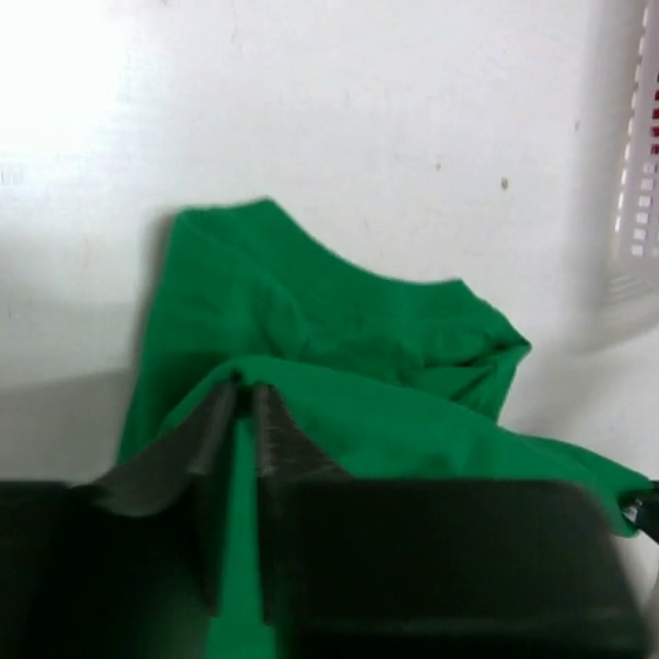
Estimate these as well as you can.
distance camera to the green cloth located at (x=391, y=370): 25.6 centimetres.
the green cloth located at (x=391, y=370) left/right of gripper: Right.
